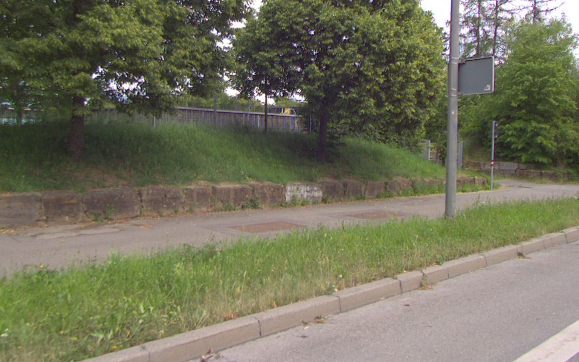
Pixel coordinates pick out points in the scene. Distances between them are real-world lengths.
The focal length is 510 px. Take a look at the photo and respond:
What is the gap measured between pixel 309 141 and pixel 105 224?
34.8ft

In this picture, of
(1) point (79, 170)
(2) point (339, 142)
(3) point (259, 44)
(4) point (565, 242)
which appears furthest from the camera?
(2) point (339, 142)

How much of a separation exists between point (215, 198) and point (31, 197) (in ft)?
15.3

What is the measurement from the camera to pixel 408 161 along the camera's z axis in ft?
72.3

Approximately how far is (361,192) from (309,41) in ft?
17.0

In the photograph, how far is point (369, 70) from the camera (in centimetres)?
1512

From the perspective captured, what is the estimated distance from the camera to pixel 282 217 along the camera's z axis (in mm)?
12361

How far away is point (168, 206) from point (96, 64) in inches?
153

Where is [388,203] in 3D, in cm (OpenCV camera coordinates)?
(305, 66, 1633)

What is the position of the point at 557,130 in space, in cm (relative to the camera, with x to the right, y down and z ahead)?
(1427, -261, 2845)

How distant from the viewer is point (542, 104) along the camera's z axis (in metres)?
28.1

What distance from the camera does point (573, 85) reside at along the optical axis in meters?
29.0

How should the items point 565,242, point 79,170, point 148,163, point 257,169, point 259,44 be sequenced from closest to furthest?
point 565,242
point 79,170
point 148,163
point 257,169
point 259,44

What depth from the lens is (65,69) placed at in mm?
9967

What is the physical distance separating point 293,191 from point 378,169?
5.52 meters

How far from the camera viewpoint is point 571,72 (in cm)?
2968

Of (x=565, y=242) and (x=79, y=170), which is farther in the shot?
(x=79, y=170)

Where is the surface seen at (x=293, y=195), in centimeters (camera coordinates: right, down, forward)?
(10, 42, 1558)

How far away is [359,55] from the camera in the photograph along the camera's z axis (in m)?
15.1

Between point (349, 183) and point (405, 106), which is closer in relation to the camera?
point (405, 106)

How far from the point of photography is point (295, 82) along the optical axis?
16618mm

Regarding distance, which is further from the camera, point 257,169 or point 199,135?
point 199,135

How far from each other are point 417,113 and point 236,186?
665cm
